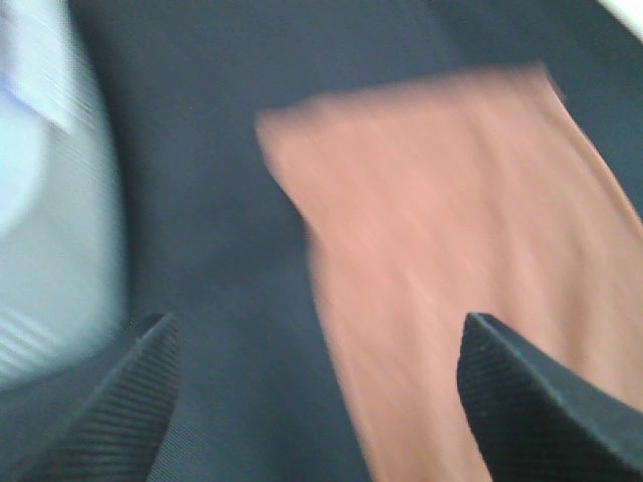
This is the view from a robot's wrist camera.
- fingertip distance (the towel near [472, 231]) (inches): 14.8
